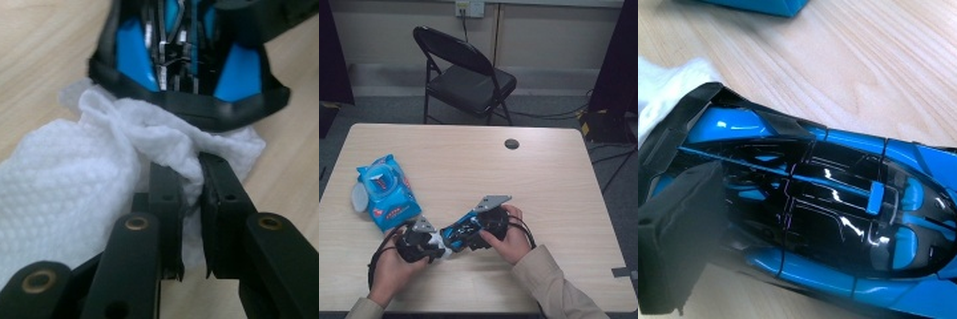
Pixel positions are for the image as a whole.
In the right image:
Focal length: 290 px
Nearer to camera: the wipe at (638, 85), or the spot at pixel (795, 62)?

wipe at (638, 85)

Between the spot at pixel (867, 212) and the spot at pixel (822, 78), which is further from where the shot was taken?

spot at pixel (822, 78)

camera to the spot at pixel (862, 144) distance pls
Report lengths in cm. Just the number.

11.4

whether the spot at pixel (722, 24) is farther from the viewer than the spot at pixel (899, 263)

Yep.

